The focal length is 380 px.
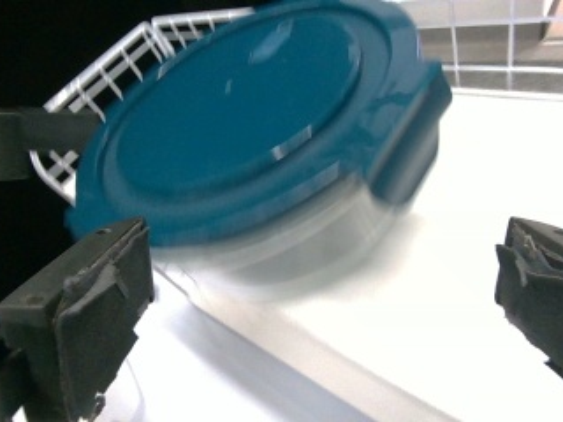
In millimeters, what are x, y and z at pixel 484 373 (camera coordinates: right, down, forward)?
(151, 121, 278)

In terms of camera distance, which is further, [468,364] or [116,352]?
[468,364]

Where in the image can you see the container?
(252, 139)

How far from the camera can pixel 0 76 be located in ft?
2.94

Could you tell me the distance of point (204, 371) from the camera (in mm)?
383

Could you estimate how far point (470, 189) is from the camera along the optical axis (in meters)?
0.39

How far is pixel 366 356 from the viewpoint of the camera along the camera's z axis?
0.32m

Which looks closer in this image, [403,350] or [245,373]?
[403,350]

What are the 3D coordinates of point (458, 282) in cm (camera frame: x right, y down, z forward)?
(15.4, 6.2, 32.7)

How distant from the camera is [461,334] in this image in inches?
11.80

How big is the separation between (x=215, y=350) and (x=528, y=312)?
35.6 cm

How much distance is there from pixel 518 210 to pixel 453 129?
13.6cm

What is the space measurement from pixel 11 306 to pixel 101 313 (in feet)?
0.05

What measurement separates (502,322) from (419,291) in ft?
0.22

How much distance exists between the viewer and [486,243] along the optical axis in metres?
0.34

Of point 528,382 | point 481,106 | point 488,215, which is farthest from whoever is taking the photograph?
point 481,106

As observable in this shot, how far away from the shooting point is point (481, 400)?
0.882 feet

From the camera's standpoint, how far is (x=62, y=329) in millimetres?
63
